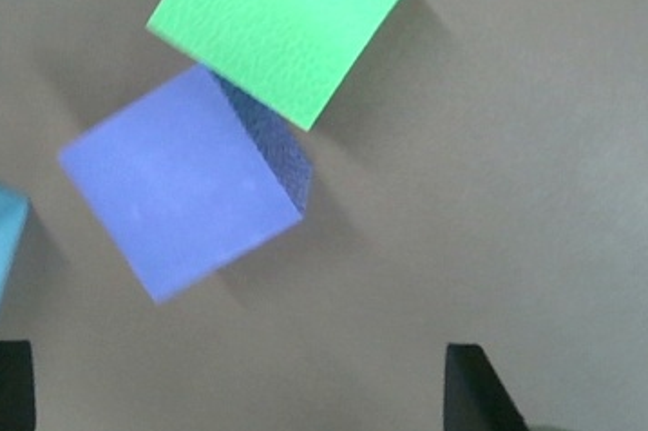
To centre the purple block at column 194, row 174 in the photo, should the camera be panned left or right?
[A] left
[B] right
A

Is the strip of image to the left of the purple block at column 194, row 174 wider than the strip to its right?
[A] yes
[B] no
B

